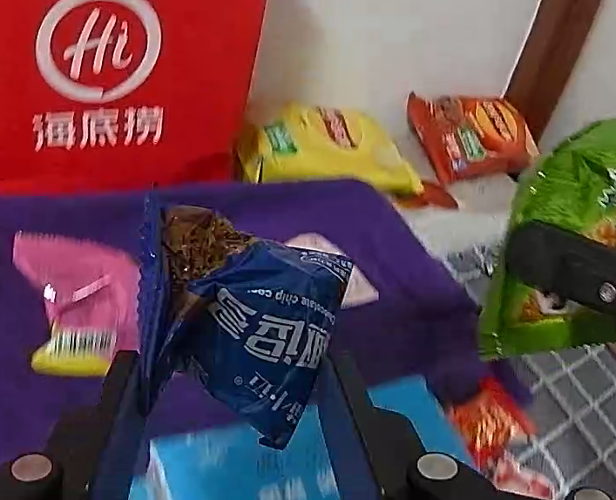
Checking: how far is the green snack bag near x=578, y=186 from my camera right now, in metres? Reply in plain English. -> The scene depth at the green snack bag near x=578, y=186 is 0.151 meters.
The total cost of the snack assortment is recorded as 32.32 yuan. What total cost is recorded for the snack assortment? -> 32.32 yuan
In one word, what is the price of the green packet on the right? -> Unknown
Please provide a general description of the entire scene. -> A dark gripper holds a blue packet labelled as chocolate chip above a purple surface. Several colourful packets, including pink, yellow, red and green ones, are spread around it. A red item with a white circular logo and Chinese characters stands at the upper left, against a pale background.
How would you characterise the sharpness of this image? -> Somewhat soft and blurry.
